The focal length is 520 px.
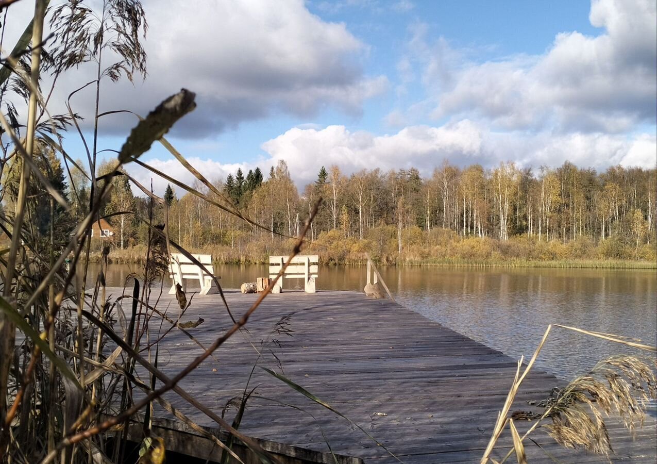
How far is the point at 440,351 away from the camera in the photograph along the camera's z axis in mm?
4477

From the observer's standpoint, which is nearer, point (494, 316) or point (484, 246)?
point (494, 316)

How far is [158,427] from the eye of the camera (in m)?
2.62

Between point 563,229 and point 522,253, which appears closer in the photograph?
point 522,253

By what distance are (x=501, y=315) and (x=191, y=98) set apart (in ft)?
40.0

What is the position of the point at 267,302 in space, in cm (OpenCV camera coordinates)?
(-91, 106, 775)

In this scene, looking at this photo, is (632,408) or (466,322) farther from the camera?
(466,322)

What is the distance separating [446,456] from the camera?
2.27 meters

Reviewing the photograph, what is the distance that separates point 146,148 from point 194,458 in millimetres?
3285

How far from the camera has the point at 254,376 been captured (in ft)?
11.6

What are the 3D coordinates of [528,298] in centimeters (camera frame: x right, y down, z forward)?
(588, 196, 1525)

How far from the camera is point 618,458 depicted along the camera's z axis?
2.37m

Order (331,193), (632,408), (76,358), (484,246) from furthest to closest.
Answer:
1. (331,193)
2. (484,246)
3. (632,408)
4. (76,358)

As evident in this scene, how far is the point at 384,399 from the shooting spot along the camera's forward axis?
3.04 meters

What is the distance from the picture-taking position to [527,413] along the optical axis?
2.79 metres

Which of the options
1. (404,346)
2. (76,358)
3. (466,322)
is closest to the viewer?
(76,358)

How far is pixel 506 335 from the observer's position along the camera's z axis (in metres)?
9.18

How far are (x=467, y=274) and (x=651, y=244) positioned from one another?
22.1m

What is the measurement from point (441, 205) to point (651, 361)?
47.0 meters

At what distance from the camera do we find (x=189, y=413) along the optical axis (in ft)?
8.95

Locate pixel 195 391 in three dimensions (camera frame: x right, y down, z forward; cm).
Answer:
(-79, 95, 309)

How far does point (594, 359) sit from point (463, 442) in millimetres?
5985

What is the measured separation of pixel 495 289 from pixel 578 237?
27223mm
